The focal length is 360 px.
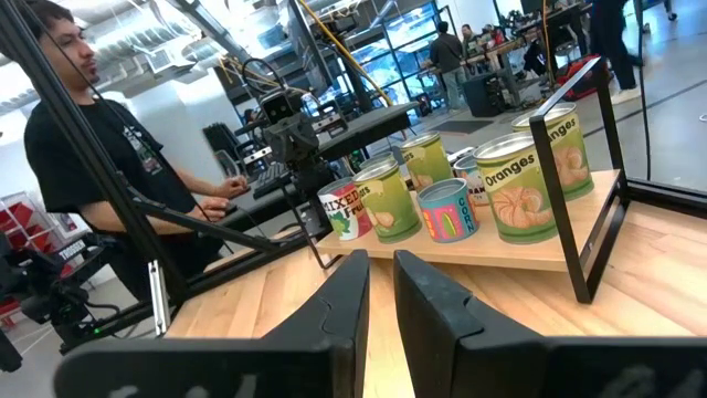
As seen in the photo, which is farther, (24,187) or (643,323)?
(24,187)

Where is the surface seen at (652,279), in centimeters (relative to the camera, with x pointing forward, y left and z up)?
(32.2, -27.3, -7.0)

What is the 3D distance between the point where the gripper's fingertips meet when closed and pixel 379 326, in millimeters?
335

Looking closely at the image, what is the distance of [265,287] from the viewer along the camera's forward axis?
2.156 ft

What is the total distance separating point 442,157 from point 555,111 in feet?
0.62

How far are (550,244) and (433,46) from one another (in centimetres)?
516.3

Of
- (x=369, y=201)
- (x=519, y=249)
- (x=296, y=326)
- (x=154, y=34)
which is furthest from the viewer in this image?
(x=154, y=34)

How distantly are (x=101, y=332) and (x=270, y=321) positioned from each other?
1.598 ft

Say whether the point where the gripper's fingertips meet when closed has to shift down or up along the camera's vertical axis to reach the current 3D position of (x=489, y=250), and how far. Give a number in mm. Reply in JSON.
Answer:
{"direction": "down", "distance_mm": 34}

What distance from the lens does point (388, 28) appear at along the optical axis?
488.9 cm

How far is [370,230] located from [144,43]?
17.038ft

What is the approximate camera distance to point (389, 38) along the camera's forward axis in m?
4.91

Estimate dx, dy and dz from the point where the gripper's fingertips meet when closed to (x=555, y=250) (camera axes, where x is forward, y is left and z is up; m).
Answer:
(0.231, -0.184, -0.028)

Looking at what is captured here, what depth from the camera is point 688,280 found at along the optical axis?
30.6 centimetres

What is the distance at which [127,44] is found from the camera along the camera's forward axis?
14.532 feet

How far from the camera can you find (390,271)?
1.701 feet

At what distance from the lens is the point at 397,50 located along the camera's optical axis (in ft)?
16.18

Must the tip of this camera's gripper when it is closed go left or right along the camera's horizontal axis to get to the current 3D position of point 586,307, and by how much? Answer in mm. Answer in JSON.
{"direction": "right", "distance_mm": 202}

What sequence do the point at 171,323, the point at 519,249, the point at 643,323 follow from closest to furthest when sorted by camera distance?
the point at 643,323 → the point at 519,249 → the point at 171,323

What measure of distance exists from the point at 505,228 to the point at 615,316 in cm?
12.2

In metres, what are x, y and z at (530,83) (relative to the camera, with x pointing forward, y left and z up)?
(4.742, -2.389, 1.566)

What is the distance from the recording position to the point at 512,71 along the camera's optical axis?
467.6 centimetres

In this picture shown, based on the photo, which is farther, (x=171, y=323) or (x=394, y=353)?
(x=171, y=323)

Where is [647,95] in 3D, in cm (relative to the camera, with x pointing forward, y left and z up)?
(326.3, -272.0, 97.0)

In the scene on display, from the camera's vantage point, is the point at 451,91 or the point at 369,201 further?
the point at 451,91

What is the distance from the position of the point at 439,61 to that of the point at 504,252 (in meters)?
5.12

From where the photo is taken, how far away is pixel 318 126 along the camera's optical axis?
58.4 cm
